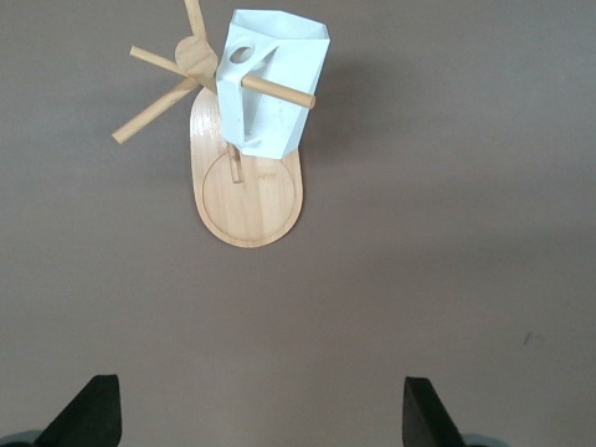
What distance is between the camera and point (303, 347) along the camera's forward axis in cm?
65.7

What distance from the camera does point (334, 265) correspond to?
0.64 m

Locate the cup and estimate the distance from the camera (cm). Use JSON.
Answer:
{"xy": [292, 55], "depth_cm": 35.9}

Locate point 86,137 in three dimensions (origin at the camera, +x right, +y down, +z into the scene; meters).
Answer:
(-0.271, -0.110, 0.610)

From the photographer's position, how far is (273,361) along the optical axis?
66.0 cm

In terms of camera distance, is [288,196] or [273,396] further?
[273,396]

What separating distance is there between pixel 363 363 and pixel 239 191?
0.947ft

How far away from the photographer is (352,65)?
600mm

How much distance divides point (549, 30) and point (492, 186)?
8.00 inches

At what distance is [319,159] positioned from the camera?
24.30 inches

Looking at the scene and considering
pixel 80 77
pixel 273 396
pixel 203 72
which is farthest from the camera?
pixel 273 396

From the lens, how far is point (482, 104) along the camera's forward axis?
0.61 m

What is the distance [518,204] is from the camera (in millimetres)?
629

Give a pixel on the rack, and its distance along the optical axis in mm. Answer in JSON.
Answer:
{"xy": [252, 200], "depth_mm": 615}

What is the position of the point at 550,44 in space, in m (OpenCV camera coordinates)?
(0.315, -0.223, 0.599)

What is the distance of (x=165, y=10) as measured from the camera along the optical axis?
0.59m

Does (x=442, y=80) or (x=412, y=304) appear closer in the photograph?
(x=442, y=80)

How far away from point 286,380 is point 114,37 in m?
0.50

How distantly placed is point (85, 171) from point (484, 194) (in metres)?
0.52
